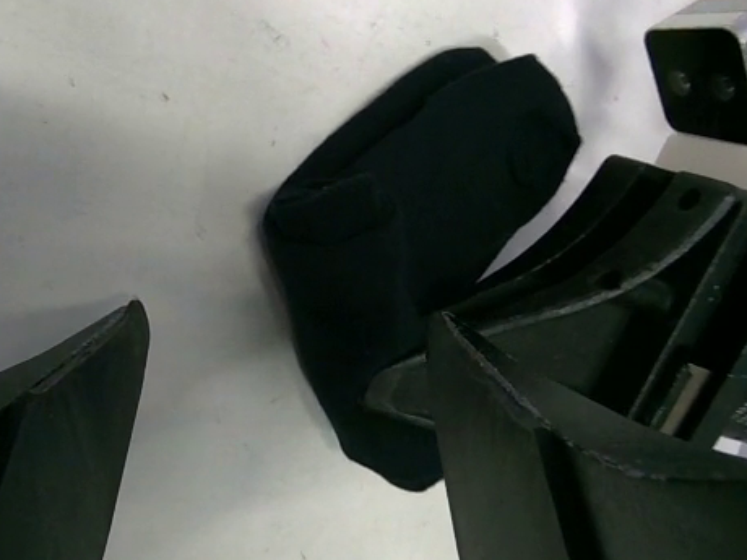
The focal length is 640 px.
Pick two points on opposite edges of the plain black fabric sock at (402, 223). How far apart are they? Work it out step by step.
Real size ≈ 12.9 cm
Endpoints: (325, 411), (476, 48)
Apparent size = √((476 − 325)² + (411 − 48)²) = 393 px
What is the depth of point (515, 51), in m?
0.232
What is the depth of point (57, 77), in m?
0.134
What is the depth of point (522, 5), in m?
0.227
